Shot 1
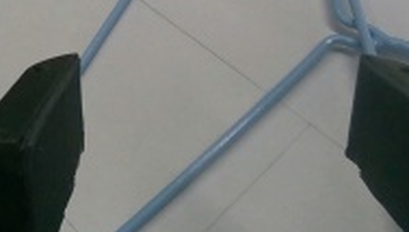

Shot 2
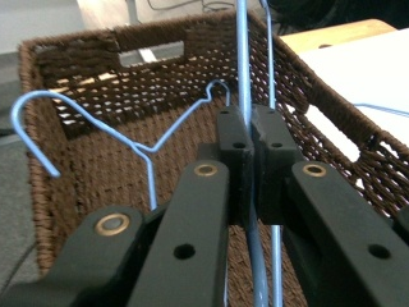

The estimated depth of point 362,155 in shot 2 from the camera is 24.6 cm.
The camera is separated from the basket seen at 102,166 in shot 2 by 32.3 cm.
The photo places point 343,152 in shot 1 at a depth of 18.4 cm.
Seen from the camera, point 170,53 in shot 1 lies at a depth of 21.2 cm.
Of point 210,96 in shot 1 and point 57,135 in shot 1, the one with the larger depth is point 210,96 in shot 1.
